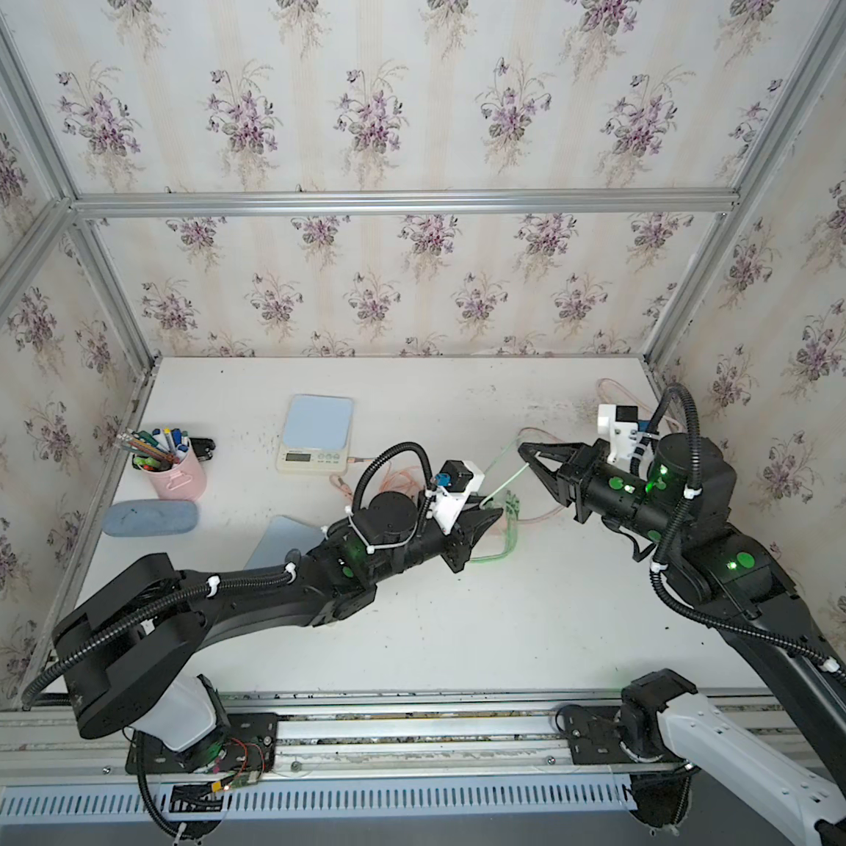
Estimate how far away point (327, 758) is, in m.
0.733
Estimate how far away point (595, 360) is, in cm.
125.8
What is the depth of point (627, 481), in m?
0.581
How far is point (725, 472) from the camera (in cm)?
48.7
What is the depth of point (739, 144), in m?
0.912
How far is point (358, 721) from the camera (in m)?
0.773
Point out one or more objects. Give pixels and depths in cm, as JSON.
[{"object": "coloured pens", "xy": [157, 449], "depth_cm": 94.0}, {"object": "aluminium enclosure frame", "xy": [732, 204], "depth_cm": 96.0}]
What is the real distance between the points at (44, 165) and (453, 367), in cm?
84.2
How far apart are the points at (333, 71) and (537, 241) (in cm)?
48.5
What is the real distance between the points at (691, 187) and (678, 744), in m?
0.887
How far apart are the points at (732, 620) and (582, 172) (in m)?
0.778
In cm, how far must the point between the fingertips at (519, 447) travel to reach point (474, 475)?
7.6
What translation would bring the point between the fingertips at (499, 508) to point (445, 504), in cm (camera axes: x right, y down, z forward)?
-8.3, -2.0, -8.2
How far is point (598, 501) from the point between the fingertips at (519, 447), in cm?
12.0
